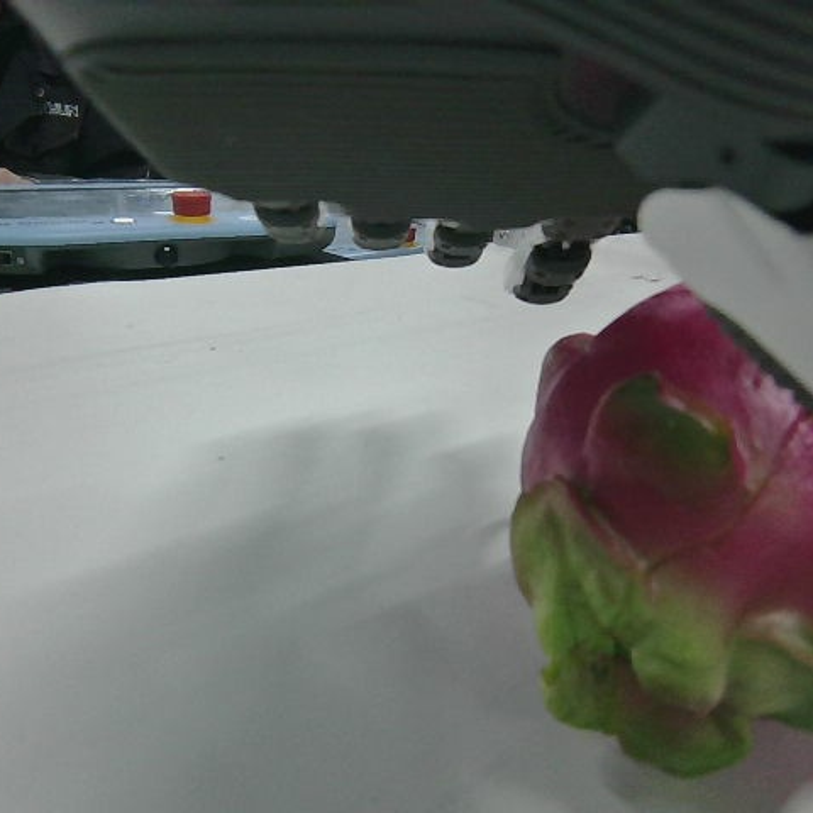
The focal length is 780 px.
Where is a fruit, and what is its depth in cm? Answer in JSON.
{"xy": [703, 576], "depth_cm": 14.3}
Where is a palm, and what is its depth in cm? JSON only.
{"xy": [432, 102], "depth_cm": 8.2}
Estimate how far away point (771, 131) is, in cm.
7.0
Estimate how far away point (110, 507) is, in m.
0.252
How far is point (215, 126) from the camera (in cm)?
8.6
